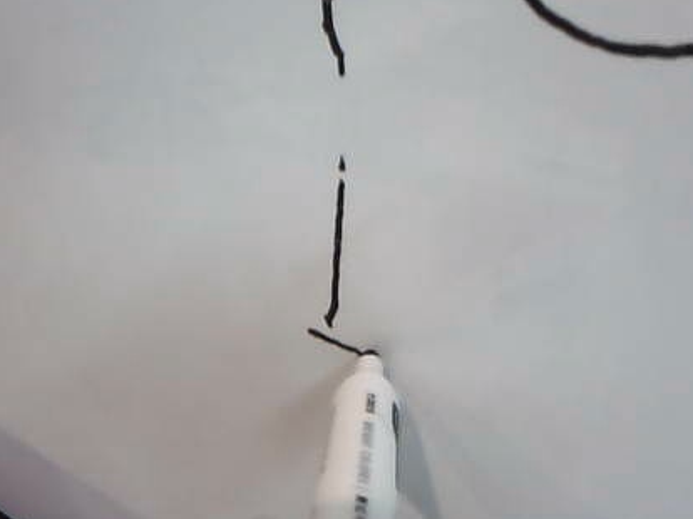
lens-to-surface at (218, 166) distance (centimetres) ... 19.4
lens-to-rectangle at (583, 34) distance (centimetres) ... 12.5
lens-to-surface at (216, 218) distance (centimetres) ... 20.4
lens-to-surface at (561, 283) distance (centimetres) ... 14.8
